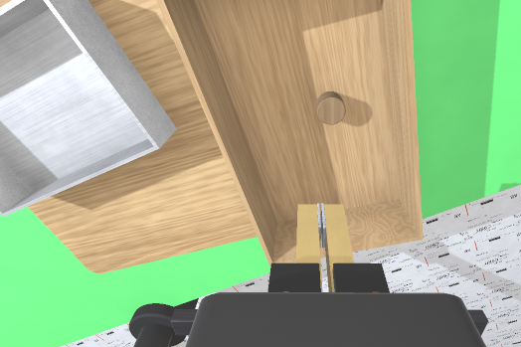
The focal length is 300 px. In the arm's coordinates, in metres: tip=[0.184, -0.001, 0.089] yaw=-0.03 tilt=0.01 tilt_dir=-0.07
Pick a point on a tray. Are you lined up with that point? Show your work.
Tray: pixel (59, 99)
Spot straight below the gripper: (311, 123)
Error right in the image ≈ -0.257 m
Error up in the image ≈ 0.027 m
Image right, in the arm's axes = (cos(yaw), sin(yaw)) = (cos(-0.03), sin(-0.03)) = (1.000, -0.030)
Image up, in the arm's axes = (-sin(yaw), cos(yaw)) = (0.030, 1.000)
Move = error right × image right + error up × image up = -0.257 × (1.000, -0.030) + 0.027 × (0.030, 1.000) = (-0.256, 0.035) m
Target = tip + move = (0.184, -0.001) + (-0.256, 0.035) = (-0.072, 0.034) m
Distance to move = √((-0.256)² + 0.035²) = 0.258 m
Lined up (within 0.02 m)? 0.258 ≥ 0.02, so no
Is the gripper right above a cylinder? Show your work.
Cylinder: pixel (330, 107)
Spot straight below the gripper: (311, 123)
Error right in the image ≈ 0.017 m
Error up in the image ≈ 0.025 m
Image right, in the arm's axes = (cos(yaw), sin(yaw)) = (cos(-0.03), sin(-0.03)) = (1.000, -0.030)
Image up, in the arm's axes = (-sin(yaw), cos(yaw)) = (0.030, 1.000)
Move = error right × image right + error up × image up = 0.017 × (1.000, -0.030) + 0.025 × (0.030, 1.000) = (0.018, 0.024) m
Target = tip + move = (0.184, -0.001) + (0.018, 0.024) = (0.202, 0.023) m
Distance to move = √(0.018² + 0.024²) = 0.030 m
Lined up (within 0.02 m)? 0.030 ≥ 0.02, so no
